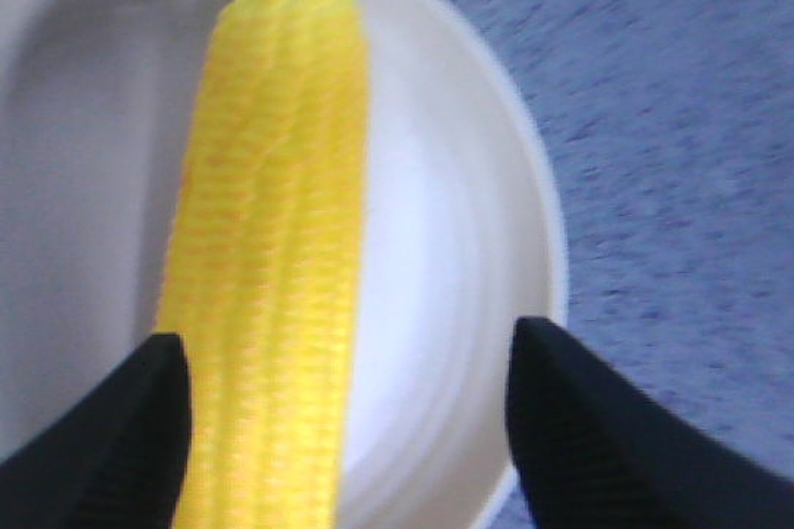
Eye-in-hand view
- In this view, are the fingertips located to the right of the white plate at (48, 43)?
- yep
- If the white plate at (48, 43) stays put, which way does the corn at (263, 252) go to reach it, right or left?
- left
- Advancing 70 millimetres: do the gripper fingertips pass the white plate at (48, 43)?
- nope
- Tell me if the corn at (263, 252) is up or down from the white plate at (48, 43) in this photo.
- down
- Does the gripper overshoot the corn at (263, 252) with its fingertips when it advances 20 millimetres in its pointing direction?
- nope
